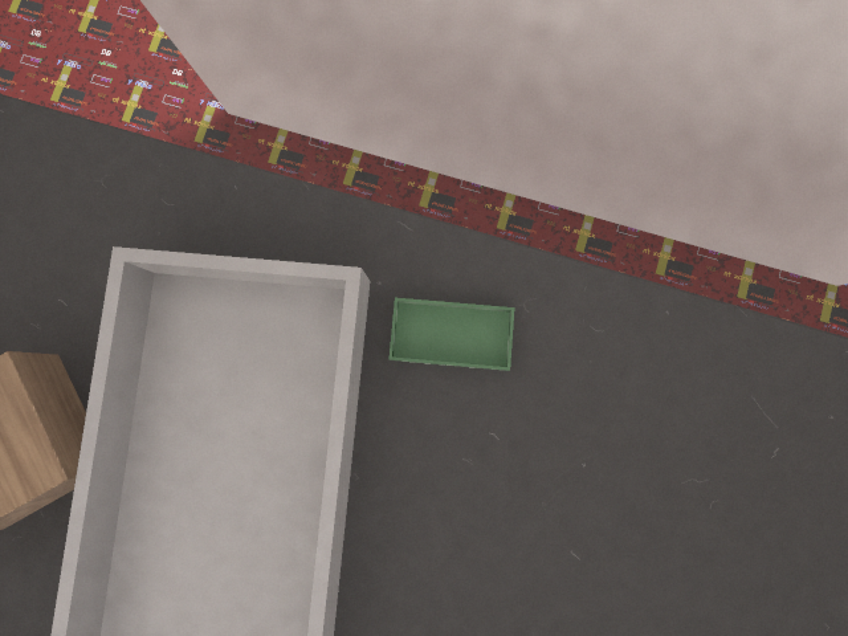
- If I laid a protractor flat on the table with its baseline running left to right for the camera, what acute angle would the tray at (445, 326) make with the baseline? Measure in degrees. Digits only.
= 5
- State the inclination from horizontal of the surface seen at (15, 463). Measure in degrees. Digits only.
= 0
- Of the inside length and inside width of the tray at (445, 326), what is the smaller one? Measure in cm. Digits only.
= 3.7
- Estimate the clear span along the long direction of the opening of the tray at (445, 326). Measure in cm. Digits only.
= 7.5
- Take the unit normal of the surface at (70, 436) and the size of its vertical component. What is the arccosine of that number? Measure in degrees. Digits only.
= 90
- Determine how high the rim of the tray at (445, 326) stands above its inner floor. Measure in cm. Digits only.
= 0.9
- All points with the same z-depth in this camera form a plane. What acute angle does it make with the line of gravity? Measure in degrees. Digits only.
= 83
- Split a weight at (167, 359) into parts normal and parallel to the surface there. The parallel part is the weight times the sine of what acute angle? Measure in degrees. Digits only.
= 0
